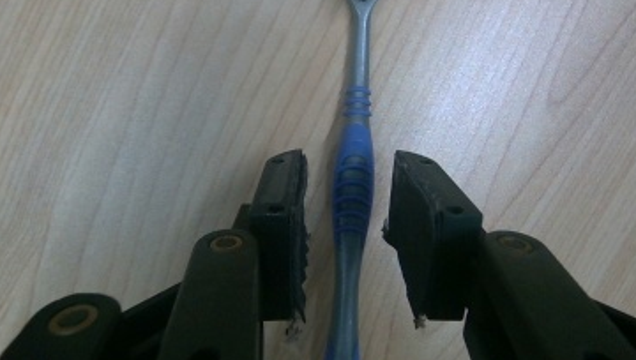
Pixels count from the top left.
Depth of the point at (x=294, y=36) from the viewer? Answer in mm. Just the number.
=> 122
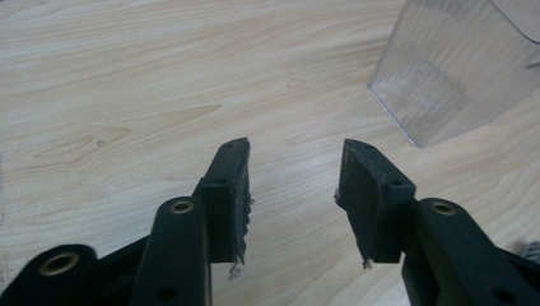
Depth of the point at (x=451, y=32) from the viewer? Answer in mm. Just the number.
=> 172
